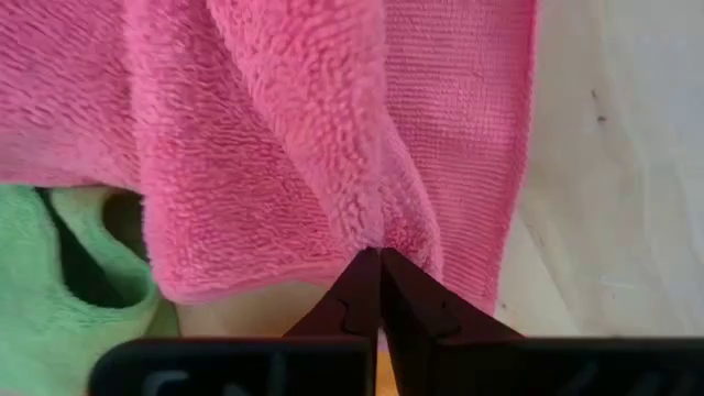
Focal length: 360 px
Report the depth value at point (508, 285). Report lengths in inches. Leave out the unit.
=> 5.4
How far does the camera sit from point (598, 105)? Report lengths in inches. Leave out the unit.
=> 4.5
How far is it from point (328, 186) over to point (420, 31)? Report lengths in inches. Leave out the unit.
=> 2.1
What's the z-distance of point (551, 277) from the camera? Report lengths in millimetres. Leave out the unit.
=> 133
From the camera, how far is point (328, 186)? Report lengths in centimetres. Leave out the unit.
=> 10.8
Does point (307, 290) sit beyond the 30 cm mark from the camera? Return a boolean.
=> False
